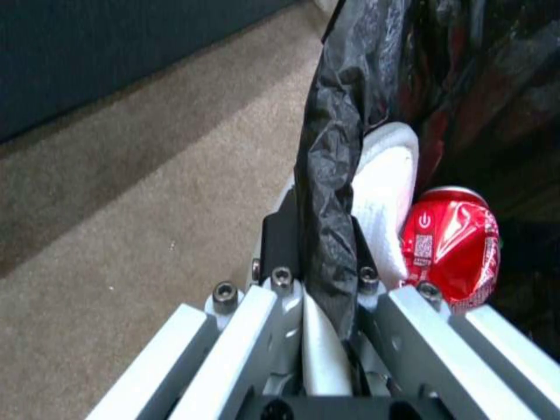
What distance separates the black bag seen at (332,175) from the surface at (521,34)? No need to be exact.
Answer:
14 cm
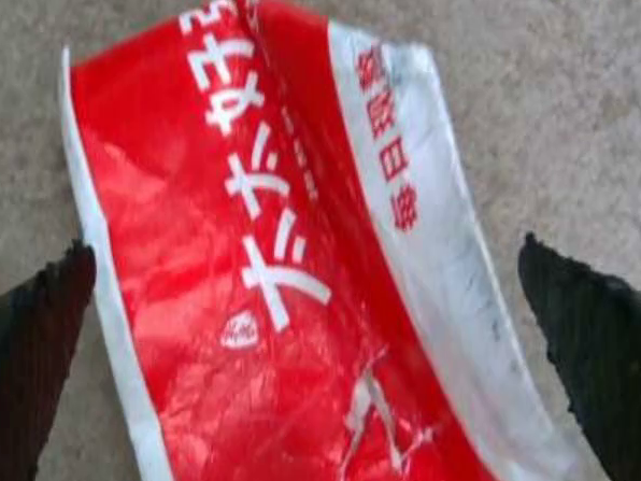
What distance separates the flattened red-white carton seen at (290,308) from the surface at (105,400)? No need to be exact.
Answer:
5 cm
